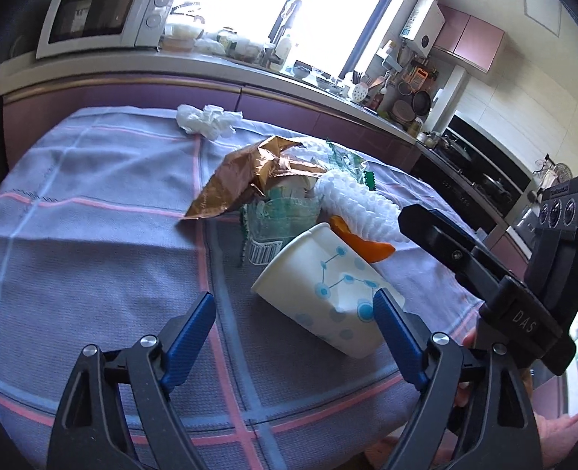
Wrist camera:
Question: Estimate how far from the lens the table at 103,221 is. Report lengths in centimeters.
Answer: 13.3 centimeters

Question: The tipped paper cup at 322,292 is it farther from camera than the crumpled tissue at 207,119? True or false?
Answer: false

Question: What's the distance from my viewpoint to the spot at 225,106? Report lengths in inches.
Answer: 22.9 inches

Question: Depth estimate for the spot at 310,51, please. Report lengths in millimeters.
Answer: 1200 millimeters

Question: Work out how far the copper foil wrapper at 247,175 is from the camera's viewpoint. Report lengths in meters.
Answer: 0.155 meters

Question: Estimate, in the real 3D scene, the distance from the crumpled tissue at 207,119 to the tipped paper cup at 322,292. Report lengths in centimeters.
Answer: 27.7 centimeters

